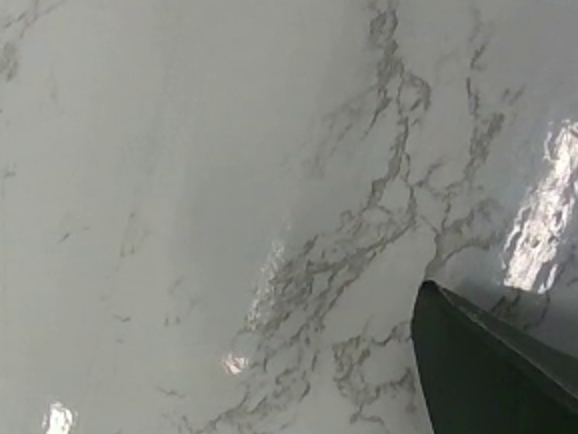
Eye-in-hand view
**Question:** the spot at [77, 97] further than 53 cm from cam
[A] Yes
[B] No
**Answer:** [B]

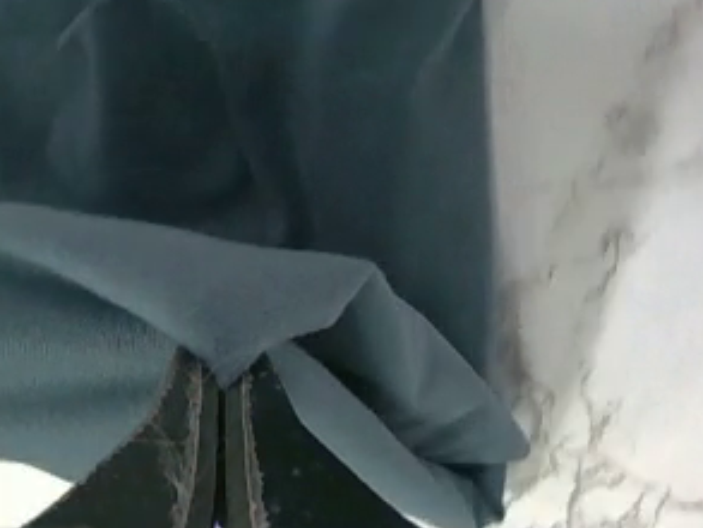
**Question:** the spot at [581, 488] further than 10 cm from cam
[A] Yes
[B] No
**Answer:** [A]

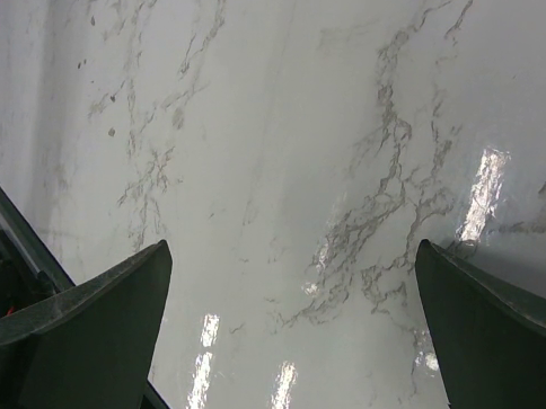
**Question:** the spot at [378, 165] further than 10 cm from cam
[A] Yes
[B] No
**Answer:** [A]

